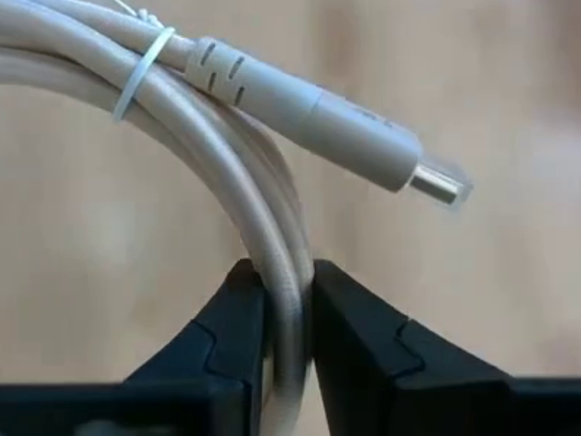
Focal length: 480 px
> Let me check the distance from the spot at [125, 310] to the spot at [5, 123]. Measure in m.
around 0.081 m
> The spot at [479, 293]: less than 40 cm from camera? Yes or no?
yes
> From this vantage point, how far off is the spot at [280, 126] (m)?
around 0.080 m
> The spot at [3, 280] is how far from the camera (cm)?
around 16.2 cm
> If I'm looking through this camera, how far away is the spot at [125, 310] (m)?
around 0.170 m
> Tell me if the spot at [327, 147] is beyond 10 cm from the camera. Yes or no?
no
